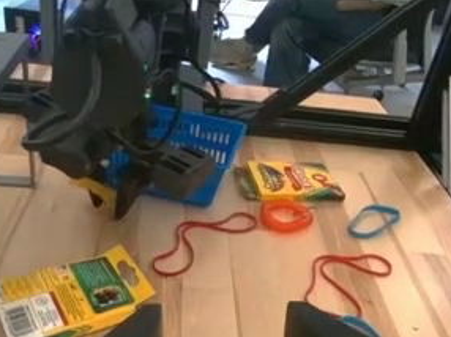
Depth estimate for the blue basket located at x=208, y=134, please. I need it in cm.
59.4 centimeters

Could you tell me how long the box located at x=59, y=303 is in the real world in cm?
11.4 centimeters

Quick one: depth of the box located at x=59, y=303 in cm?
39.0 centimeters

